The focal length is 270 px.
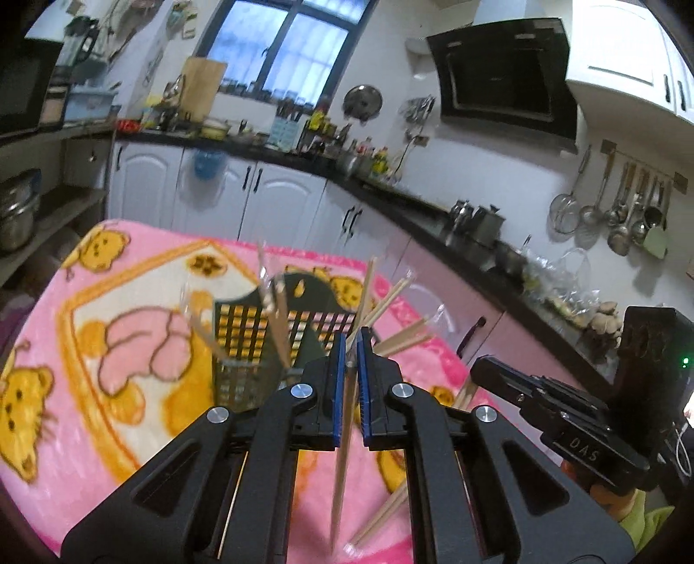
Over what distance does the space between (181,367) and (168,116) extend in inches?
60.08

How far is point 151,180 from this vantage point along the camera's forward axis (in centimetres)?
105.4

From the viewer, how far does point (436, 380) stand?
16.92 inches

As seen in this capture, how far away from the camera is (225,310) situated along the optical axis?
0.250 meters

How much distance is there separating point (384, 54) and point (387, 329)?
84.73 inches

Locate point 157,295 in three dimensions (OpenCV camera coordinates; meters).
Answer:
(-0.312, 0.032, 0.361)

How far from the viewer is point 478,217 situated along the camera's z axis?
101.6 cm

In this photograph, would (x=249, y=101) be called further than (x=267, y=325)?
Yes

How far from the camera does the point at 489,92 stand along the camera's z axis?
3.093 feet

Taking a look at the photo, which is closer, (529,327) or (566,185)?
(529,327)

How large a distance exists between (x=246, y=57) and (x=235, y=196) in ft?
3.903

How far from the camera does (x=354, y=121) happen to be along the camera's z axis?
1800 mm

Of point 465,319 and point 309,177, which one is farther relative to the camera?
point 309,177

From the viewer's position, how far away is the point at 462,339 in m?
0.569

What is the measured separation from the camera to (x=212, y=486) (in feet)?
0.135

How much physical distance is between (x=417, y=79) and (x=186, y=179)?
1.870 meters

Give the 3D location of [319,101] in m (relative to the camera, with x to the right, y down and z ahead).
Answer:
(-0.200, -1.301, 1.682)
